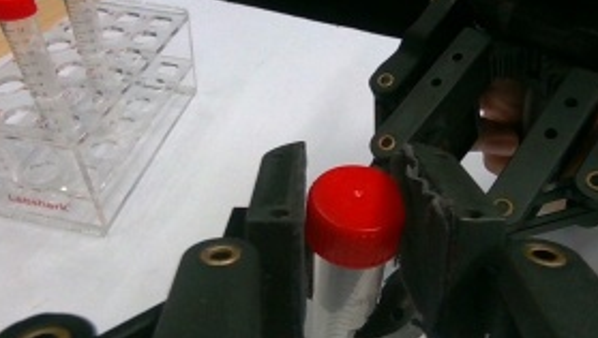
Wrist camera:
(1) What depth would a depth sensor at the camera report for the point at (359, 229) (cm)? Roughly is fine.
Solution: Around 9 cm.
(2) Find how much deeper the point at (43, 118) is than the point at (506, 302) in this image. Give it in cm. Roughly is fine.
Solution: Around 18 cm, I think.
(3) How much extra distance from the camera does the point at (200, 7) have compared with the point at (196, 131) (cm)? Roughly is fine.
Solution: Around 15 cm, I think.
(4) What's the depth to the point at (575, 50) (cm)? Roughly is fine.
Solution: Close to 13 cm.
